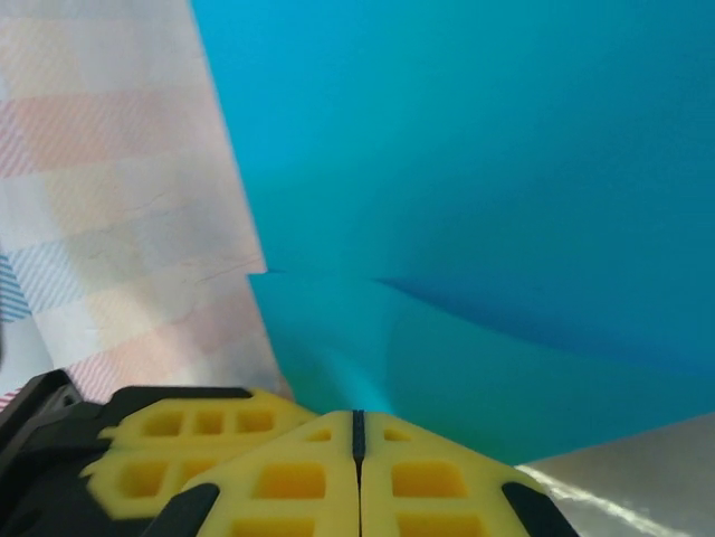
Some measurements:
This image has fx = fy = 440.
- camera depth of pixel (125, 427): 0.113 m
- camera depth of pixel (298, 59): 0.086 m
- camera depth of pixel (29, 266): 0.412 m
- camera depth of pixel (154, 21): 0.118 m
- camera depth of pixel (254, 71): 0.095 m
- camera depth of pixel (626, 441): 0.068 m
